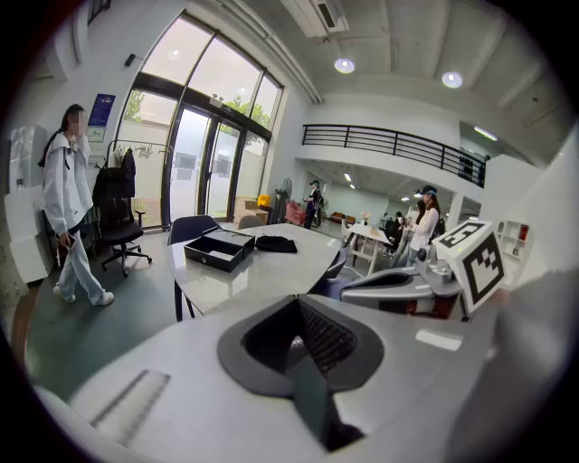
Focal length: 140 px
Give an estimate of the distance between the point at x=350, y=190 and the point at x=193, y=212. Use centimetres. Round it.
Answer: ~534cm.
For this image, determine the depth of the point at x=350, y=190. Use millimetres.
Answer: ~5181mm.
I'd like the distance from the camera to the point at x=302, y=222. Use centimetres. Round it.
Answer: ~367cm.
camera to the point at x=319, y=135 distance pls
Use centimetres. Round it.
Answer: ~367cm.
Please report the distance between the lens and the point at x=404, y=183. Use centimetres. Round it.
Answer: ~311cm.
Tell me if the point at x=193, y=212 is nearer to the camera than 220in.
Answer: Yep.
